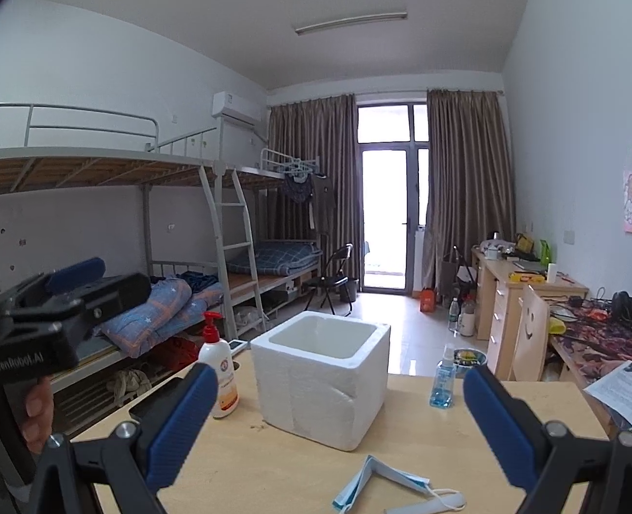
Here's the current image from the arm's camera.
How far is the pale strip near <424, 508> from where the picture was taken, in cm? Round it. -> 25 centimeters
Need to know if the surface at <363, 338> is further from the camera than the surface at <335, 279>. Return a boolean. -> false
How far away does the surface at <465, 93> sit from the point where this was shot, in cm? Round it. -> 304 centimeters
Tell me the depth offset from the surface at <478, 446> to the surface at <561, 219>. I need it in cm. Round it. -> 130 centimeters
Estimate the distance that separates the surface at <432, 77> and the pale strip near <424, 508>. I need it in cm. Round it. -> 425 centimeters
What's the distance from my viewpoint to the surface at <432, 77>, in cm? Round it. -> 322 centimeters
